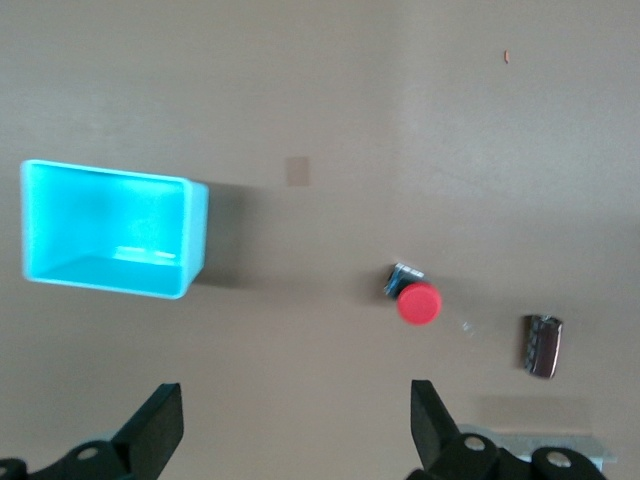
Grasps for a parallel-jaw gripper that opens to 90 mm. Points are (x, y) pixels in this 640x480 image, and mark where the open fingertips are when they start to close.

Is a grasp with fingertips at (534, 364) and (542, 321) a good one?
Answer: No

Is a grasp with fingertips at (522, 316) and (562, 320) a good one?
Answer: Yes

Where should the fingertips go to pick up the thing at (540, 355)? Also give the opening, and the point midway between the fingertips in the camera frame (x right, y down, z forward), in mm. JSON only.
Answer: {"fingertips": [[530, 379], [546, 305]], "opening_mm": 85, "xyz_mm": [233, 107, 415]}

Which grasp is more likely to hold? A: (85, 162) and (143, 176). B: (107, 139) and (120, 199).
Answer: B

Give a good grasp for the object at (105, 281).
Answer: [[123, 297], [126, 257]]

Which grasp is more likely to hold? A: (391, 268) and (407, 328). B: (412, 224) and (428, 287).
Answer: A

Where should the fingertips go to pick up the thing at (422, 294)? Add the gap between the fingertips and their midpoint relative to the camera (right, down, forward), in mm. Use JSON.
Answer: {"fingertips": [[386, 311], [439, 278]], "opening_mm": 60, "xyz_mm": [85, 48, 369]}

